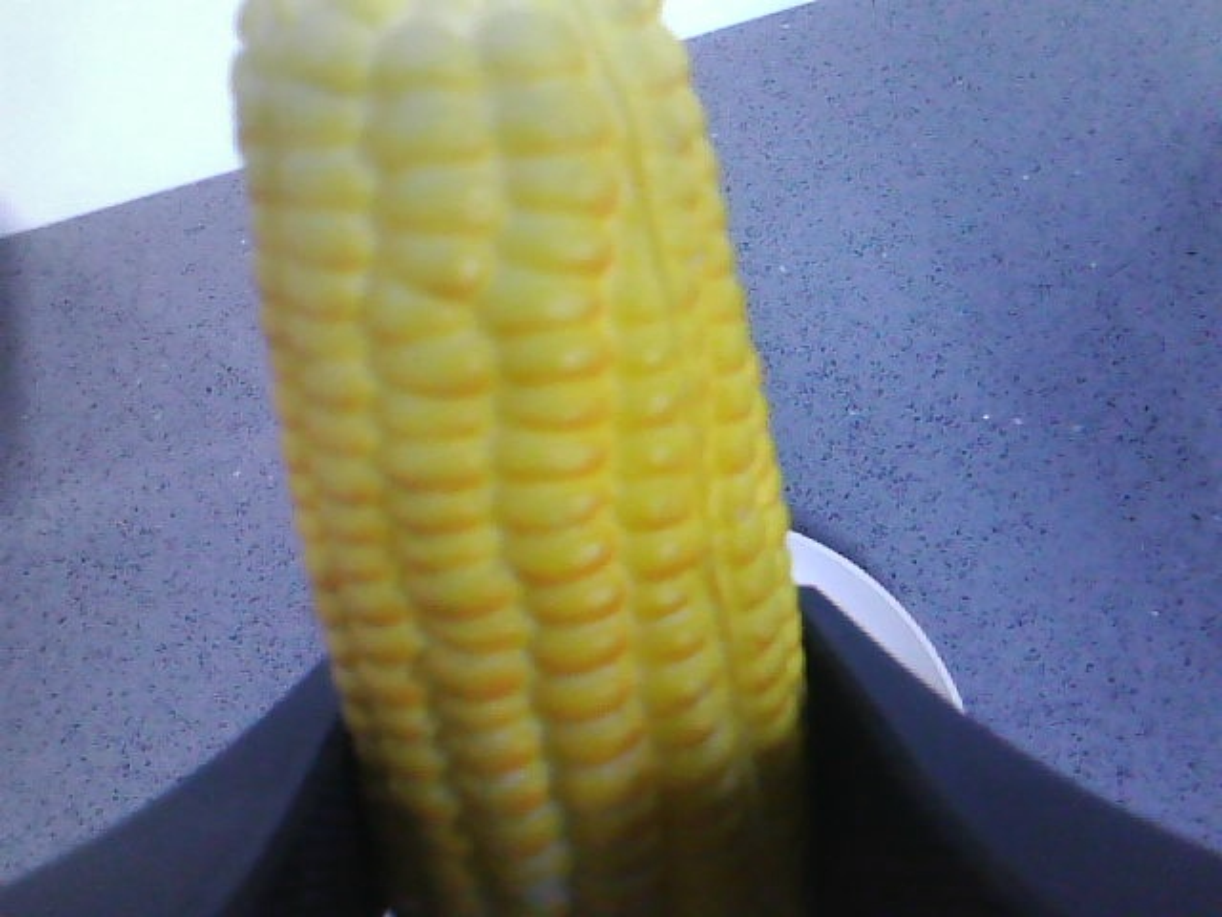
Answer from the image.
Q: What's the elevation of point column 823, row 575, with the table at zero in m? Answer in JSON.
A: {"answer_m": 0.020}
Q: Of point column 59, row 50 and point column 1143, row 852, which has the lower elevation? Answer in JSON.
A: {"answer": "point column 59, row 50"}
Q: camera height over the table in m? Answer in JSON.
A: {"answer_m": 0.405}
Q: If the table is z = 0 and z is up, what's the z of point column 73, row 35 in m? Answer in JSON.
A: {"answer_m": 0.105}
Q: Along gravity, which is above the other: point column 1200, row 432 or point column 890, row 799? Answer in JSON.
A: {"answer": "point column 890, row 799"}
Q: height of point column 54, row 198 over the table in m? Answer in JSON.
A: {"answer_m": 0.016}
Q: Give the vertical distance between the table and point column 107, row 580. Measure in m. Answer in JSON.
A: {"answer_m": 0.000}
